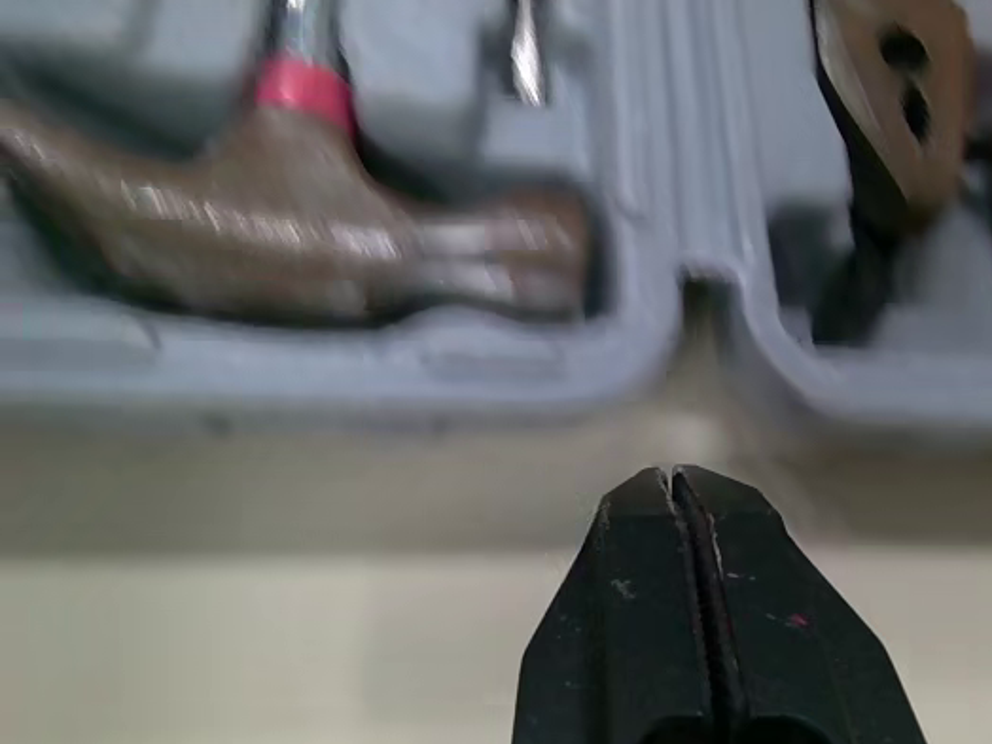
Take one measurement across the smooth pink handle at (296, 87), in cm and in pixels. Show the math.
Physical size ≈ 1.1 cm
Edge pixels: (262, 76), (352, 106)
Size in pixels = sqrt((352 - 262)^2 + (106 - 76)^2) = 95 px
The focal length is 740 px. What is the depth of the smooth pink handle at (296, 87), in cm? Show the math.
Distance from the camera = focal length * physical size / size in pixels = 740 * 1.1 / 95 = 8.6 cm
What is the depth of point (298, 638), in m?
0.084
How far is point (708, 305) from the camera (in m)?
0.100
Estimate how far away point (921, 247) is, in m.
0.112
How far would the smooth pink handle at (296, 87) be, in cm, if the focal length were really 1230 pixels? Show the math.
Distance from the camera = focal length * physical size / size in pixels = 1230 * 1.1 / 95 = 14.2 cm
